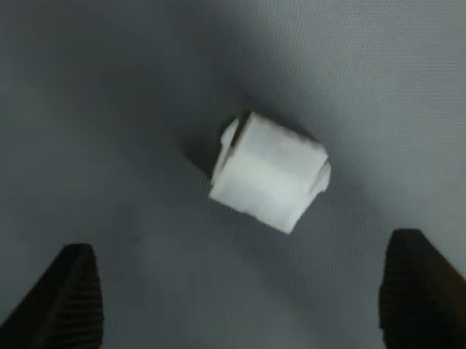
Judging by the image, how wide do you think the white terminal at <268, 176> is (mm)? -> roughly 28 millimetres
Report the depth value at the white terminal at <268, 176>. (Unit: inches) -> About 6.0 inches from the camera.
